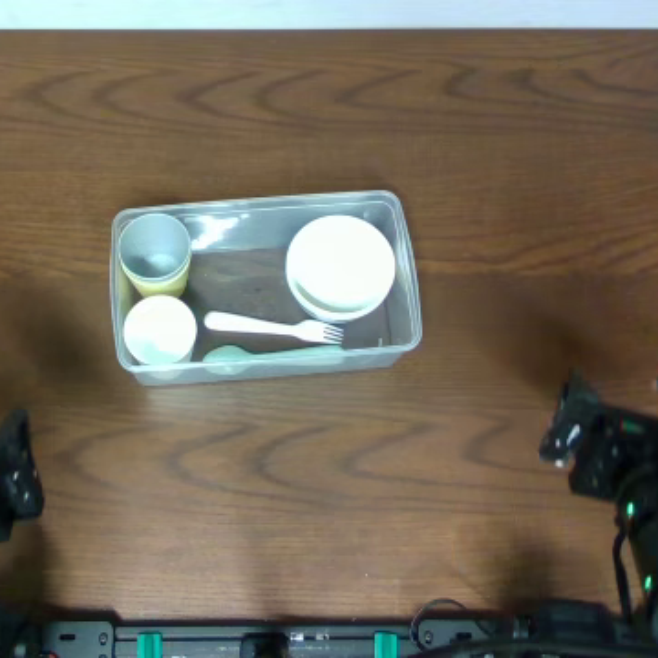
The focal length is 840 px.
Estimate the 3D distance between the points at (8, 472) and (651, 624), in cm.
40.5
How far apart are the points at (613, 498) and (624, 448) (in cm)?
4.9
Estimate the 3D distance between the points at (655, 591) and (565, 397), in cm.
18.2
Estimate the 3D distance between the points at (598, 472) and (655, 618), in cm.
13.4
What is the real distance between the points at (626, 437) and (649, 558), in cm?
8.7
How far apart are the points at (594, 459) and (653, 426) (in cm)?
4.5
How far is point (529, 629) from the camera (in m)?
0.703
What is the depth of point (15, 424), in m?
0.584
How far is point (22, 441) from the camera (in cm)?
61.5
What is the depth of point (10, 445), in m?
0.554
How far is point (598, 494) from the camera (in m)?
0.607
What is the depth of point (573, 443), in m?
0.610
